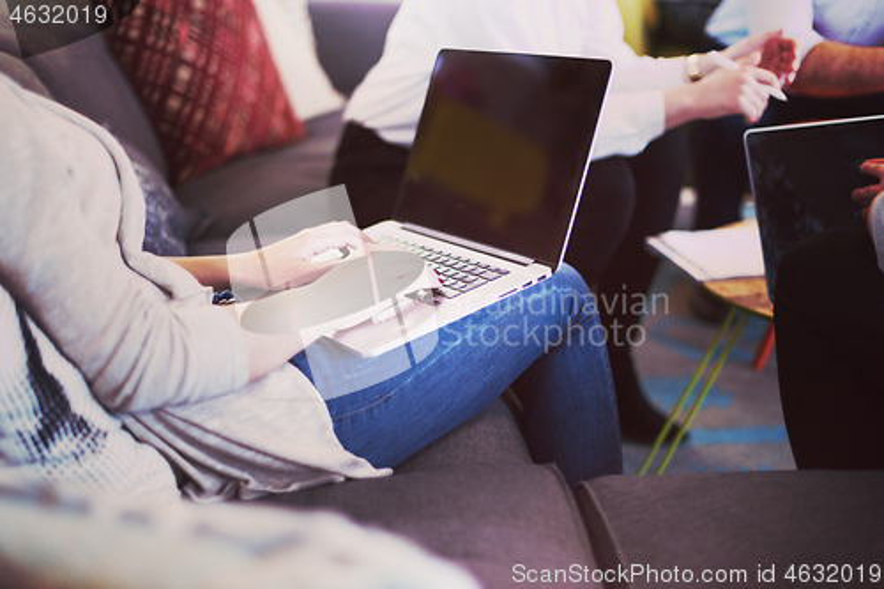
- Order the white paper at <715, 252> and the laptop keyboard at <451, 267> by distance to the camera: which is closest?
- the laptop keyboard
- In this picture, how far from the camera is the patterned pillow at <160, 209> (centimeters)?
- about 120.5 cm
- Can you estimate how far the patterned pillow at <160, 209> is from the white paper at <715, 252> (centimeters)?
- about 108.4 cm
